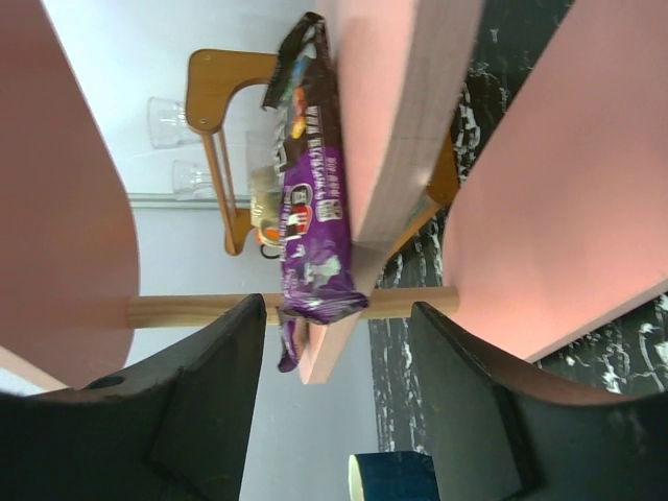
### Distance from the end of the fingers to the purple bag at 311,230, please. (Unit: cm) A rough figure will do. Answer in a sentence.
It's 3 cm.

